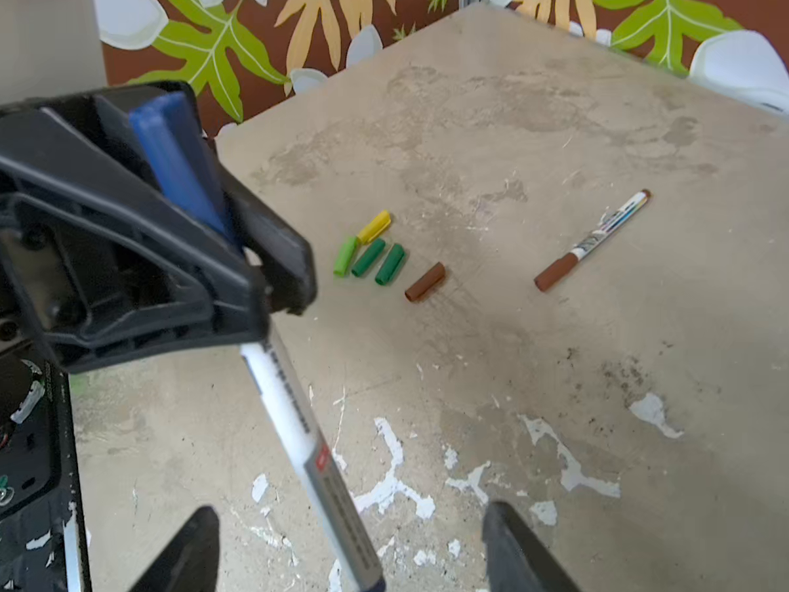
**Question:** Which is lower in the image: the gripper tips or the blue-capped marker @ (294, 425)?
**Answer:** the gripper tips

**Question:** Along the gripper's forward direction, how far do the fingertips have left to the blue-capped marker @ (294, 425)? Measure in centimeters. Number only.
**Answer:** 2

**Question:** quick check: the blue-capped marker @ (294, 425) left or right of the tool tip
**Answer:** left

